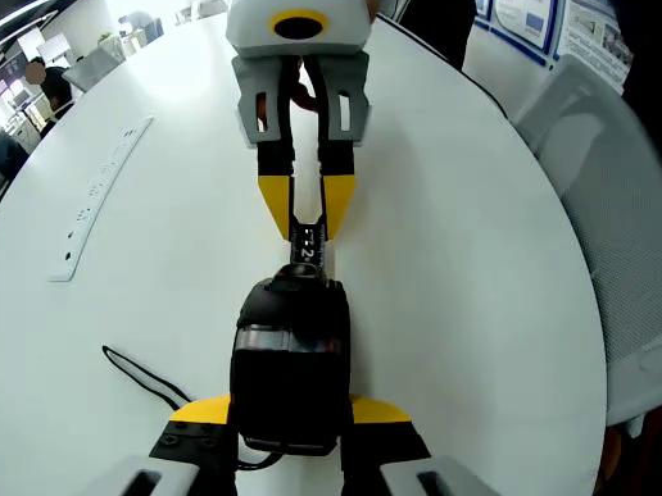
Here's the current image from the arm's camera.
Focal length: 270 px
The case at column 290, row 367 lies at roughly 3.2 inches from the camera.
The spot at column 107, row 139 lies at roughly 12.7 inches from the camera.
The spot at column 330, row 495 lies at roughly 4.4 inches from the camera.
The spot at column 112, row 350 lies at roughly 5.9 inches from the camera.
